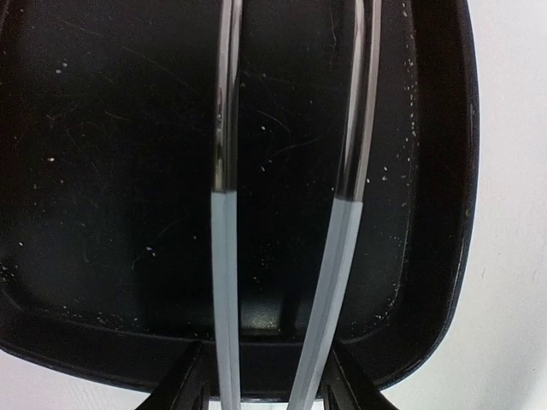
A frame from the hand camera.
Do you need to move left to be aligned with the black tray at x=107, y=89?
Yes.
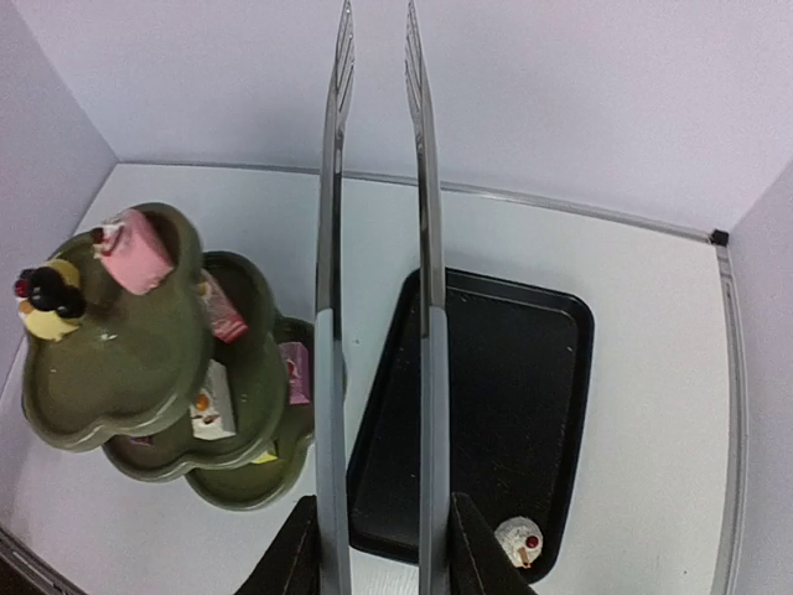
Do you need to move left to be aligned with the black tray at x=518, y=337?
No.
